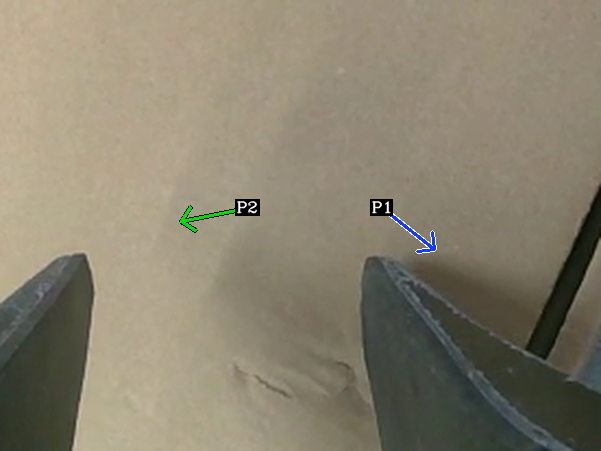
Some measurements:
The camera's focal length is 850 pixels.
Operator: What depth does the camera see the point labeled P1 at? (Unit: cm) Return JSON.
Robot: {"estimate_cm": 14.9}
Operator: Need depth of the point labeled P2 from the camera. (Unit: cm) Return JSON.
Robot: {"estimate_cm": 17.4}
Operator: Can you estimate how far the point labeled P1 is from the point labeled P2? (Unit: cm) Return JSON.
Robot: {"estimate_cm": 5.3}
